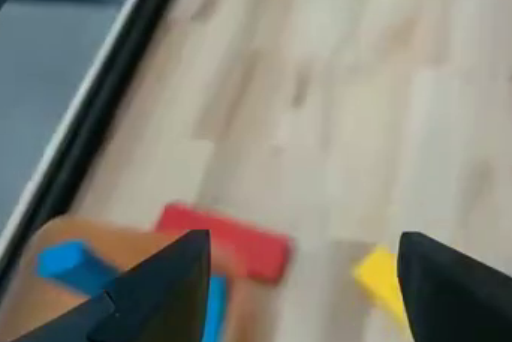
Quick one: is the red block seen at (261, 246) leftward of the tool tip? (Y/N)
Y

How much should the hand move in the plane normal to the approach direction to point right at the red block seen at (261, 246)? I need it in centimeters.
1.2 left, 9.5 down

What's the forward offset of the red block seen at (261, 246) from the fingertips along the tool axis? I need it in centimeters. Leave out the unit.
17.4

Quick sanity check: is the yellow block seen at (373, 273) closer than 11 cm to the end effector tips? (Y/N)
N

